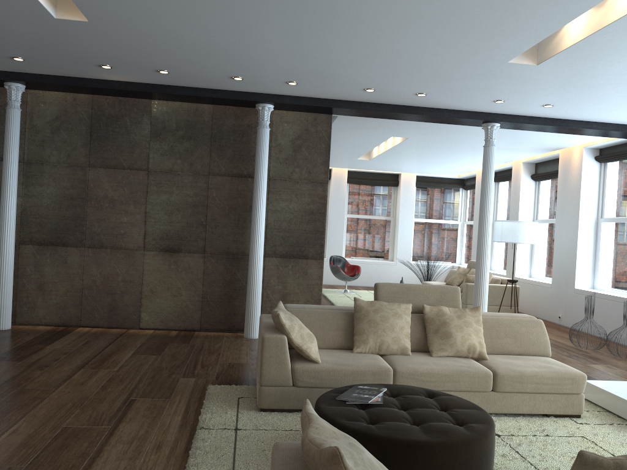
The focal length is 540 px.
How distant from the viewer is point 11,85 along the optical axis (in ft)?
20.7

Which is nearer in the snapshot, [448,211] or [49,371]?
[49,371]

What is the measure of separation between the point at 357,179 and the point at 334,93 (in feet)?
25.8

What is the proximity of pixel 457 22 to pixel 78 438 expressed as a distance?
3894mm

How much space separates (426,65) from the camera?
202 inches

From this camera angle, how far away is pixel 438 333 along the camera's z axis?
4574mm

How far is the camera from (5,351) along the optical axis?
5.39 m

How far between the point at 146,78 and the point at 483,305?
16.4 ft

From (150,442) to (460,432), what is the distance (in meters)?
1.88

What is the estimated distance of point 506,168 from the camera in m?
12.0

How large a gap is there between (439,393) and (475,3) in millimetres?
2651

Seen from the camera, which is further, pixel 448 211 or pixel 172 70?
pixel 448 211

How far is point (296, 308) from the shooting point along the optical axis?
4756mm

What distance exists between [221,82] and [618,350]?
20.4 ft

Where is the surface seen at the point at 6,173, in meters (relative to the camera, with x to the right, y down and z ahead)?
(-3.60, -0.72, 6.36)

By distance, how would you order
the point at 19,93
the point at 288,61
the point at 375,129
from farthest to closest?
the point at 375,129 → the point at 19,93 → the point at 288,61

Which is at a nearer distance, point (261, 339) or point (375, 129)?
point (261, 339)

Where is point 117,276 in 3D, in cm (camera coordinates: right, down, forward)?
(-245, 52, 681)

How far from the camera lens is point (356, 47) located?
4749 mm

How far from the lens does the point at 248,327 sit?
670 cm

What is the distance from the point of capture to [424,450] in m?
2.70

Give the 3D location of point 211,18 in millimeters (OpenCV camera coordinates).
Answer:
(-802, -1707, 4270)

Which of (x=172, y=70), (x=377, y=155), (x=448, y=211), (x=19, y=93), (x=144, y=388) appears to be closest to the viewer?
(x=144, y=388)
